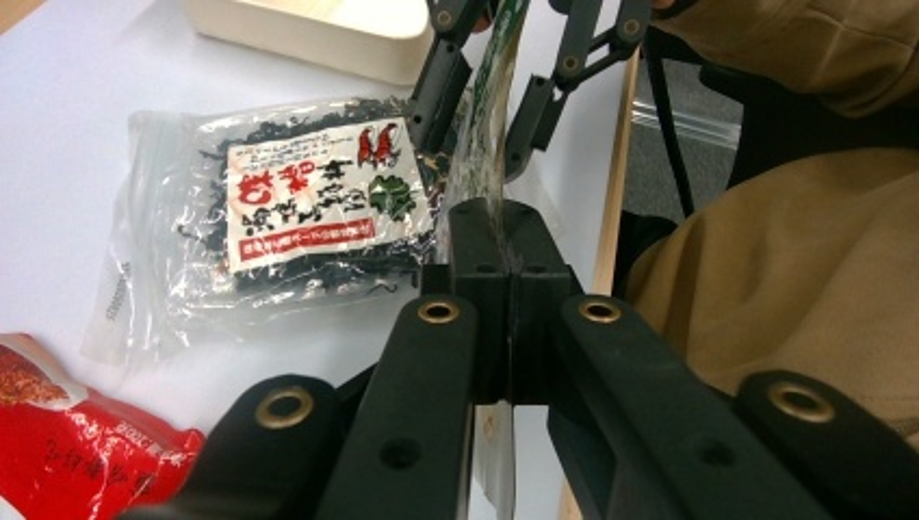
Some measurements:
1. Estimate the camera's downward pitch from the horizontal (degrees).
59°
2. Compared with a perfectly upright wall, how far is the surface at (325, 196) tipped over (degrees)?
87°
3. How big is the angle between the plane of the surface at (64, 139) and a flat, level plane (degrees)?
0°
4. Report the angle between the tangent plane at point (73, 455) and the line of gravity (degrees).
77°
